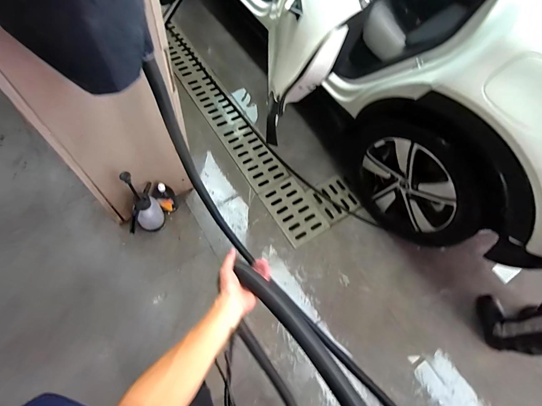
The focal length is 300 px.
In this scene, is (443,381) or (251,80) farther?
(251,80)

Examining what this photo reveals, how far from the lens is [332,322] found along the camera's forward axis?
1544 millimetres

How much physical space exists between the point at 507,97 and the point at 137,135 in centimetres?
125.4

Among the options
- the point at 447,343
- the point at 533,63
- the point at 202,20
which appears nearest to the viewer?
the point at 533,63

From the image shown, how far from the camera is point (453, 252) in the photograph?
1.713 m

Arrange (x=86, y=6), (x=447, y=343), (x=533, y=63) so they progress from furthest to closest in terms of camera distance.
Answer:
(x=447, y=343)
(x=533, y=63)
(x=86, y=6)

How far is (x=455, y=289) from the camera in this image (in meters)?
1.719

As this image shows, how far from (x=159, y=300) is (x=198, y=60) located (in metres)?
1.548

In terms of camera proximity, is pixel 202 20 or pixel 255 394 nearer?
pixel 255 394

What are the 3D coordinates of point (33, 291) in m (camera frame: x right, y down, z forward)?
(-1.098, 0.406, 1.315)

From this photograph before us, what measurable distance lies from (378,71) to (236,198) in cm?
93.0

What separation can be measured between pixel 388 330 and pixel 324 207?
2.234 feet

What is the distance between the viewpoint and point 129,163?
1.208m

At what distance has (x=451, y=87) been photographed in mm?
1004

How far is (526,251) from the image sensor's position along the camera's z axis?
113.8 centimetres

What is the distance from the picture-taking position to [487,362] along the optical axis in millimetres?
1544

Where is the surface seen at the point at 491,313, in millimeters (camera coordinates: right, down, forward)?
(1073, 539, 1578)

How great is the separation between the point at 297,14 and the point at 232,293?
75.1cm

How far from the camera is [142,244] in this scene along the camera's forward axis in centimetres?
145.8

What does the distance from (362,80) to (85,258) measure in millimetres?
1596

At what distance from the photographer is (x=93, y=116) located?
0.973 meters

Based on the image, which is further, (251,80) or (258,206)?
(251,80)

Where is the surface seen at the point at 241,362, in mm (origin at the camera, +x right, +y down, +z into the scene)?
(-141, 726, 1380)
